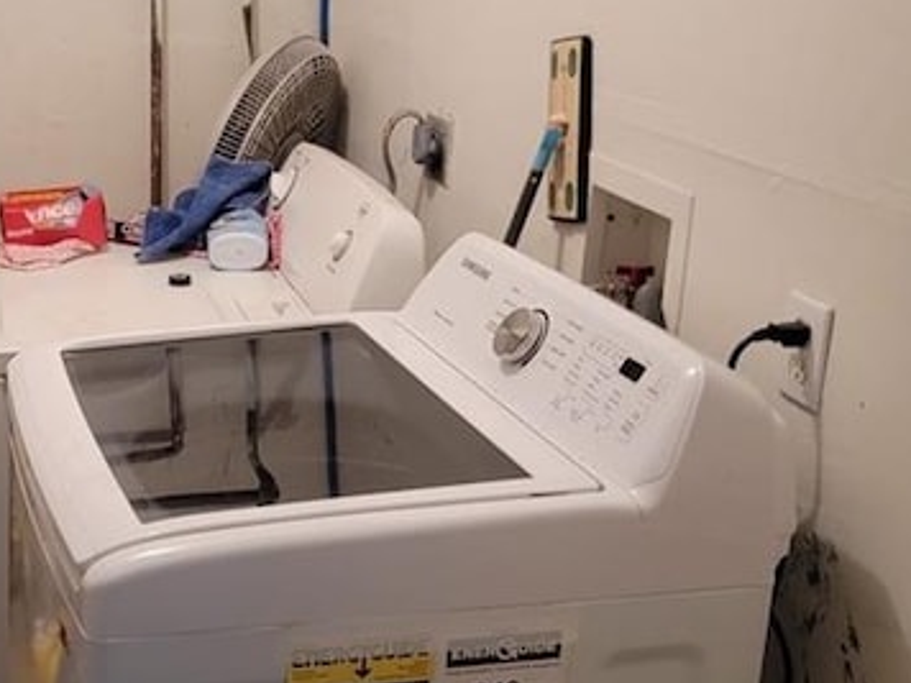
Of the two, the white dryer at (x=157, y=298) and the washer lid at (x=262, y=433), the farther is the white dryer.
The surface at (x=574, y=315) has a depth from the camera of two hundred eleven centimetres.
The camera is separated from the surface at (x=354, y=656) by one hundred ninety-two centimetres.
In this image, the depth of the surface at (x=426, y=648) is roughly one hundred ninety-three centimetres.
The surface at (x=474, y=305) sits two hundred twenty-six centimetres from the camera.
